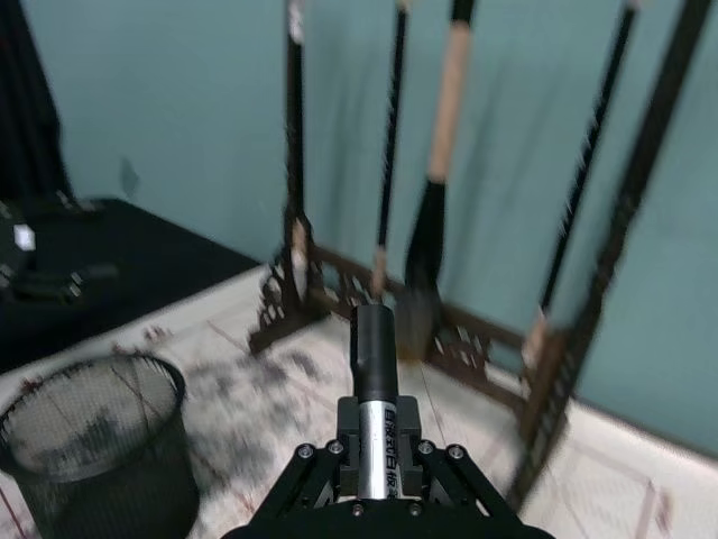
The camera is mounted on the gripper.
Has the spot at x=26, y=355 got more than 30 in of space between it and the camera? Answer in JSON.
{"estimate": false}
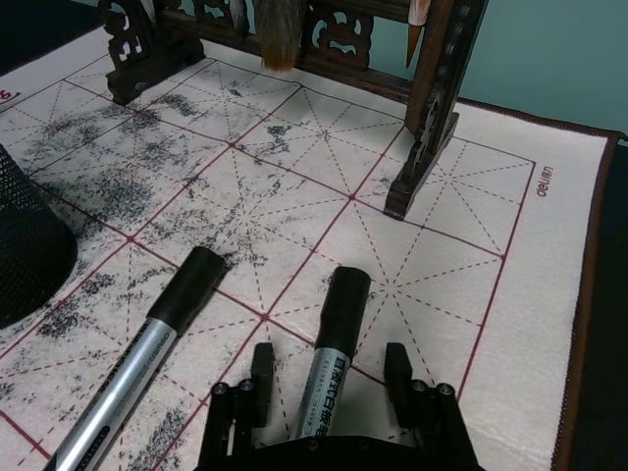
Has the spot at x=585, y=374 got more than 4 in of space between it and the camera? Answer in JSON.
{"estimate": true}
